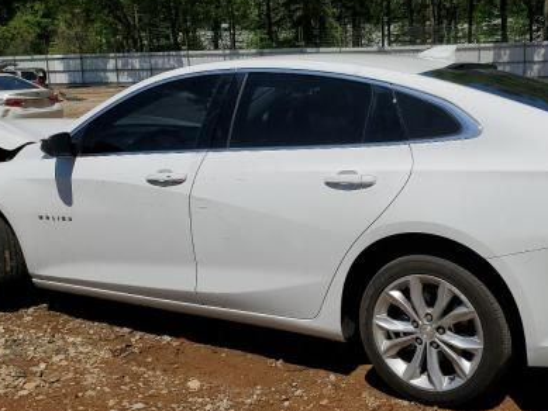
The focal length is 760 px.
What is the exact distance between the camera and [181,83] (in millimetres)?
4158

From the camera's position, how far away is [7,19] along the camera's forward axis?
55.6 m

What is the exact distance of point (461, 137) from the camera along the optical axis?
322 cm

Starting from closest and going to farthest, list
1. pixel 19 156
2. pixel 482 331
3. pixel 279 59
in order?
pixel 482 331 < pixel 279 59 < pixel 19 156

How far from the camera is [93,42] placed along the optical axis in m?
51.8

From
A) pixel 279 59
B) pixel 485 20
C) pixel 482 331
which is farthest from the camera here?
pixel 485 20

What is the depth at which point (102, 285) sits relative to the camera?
4406 millimetres

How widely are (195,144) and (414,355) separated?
156 centimetres

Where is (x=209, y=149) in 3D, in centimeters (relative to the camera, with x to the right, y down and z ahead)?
(-32, -28, 391)

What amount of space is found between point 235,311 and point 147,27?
4818cm

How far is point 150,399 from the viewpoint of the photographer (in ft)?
12.4

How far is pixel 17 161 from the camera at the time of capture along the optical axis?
480 cm

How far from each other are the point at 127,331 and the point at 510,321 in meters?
2.47

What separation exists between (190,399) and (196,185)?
1054 millimetres

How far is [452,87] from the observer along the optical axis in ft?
11.1

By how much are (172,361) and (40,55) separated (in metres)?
43.6

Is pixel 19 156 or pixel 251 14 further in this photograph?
pixel 251 14

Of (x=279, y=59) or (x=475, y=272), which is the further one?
(x=279, y=59)

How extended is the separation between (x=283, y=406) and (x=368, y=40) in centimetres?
4124

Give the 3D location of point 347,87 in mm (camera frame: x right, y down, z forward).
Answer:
(351, -560, 3622)

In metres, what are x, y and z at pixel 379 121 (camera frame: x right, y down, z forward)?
(0.48, -0.38, 3.45)

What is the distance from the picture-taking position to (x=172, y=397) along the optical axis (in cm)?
376

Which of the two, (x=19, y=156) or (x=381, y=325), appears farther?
(x=19, y=156)
